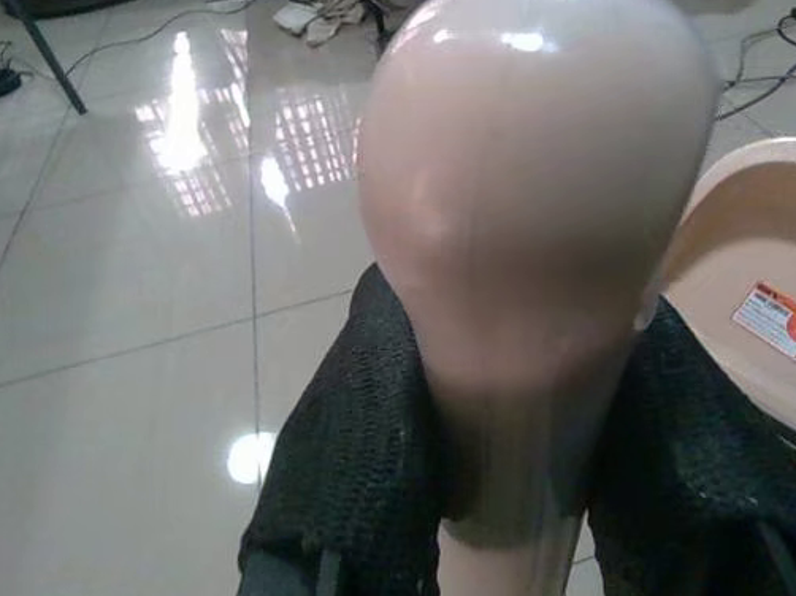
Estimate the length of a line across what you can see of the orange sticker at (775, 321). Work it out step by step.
Actual size ~ 4.1 cm
Edges: (763, 341), (790, 300)
Size in pixels = sqrt((790 - 763)**2 + (341 - 300)**2) = 49 px
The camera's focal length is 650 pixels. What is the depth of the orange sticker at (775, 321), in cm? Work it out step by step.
Depth = focal length * actual size / size in pixels = 650 * 4.1 / 49 = 54.4 cm
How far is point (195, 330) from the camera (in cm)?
101.5
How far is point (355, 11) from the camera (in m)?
1.766
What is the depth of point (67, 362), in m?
1.001
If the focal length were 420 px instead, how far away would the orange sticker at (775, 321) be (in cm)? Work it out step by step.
Depth = focal length * actual size / size in pixels = 420 * 4.1 / 49 = 35.1 cm
